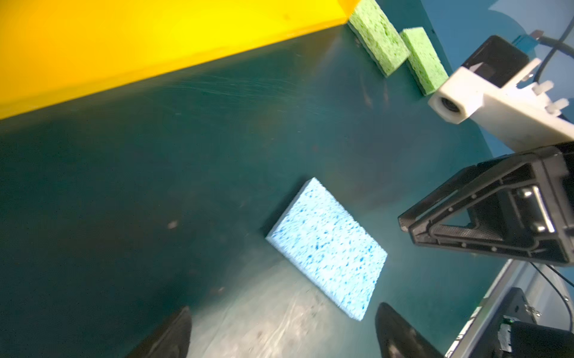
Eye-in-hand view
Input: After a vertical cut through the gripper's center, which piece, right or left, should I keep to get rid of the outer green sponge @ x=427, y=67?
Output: left
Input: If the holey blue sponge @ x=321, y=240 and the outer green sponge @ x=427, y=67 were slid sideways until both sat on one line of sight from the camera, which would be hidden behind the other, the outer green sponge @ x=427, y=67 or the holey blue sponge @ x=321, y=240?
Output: the outer green sponge
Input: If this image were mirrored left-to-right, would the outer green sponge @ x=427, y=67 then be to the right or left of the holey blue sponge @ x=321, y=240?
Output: left
